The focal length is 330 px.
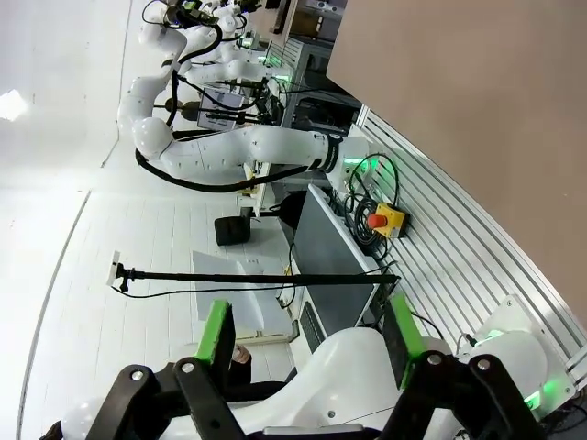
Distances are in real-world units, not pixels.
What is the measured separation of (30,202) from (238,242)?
269.4cm

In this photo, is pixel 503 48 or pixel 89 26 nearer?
pixel 503 48

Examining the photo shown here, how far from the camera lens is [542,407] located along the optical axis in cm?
39.7

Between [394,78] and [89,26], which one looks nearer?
[394,78]

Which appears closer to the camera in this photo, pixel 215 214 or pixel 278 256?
pixel 278 256

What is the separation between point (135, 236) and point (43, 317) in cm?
136.6

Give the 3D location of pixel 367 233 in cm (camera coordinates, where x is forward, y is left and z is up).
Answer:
(100.2, -22.3, -2.7)

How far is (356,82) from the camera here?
0.871 metres

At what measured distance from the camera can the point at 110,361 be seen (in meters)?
2.124

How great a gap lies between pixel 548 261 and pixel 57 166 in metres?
5.130

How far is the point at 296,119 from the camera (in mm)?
2240

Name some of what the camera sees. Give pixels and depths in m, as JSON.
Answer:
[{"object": "yellow emergency-stop box", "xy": [385, 220], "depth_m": 0.845}, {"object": "table", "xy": [476, 91], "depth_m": 0.479}]

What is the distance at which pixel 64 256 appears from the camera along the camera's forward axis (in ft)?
9.011

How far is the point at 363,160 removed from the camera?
1.022m

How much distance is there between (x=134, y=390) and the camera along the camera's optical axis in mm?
84

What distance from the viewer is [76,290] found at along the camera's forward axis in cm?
250.5

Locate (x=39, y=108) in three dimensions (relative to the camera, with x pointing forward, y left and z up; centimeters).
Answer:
(408.3, 416.2, 189.5)

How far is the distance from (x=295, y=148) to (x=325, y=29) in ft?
10.239
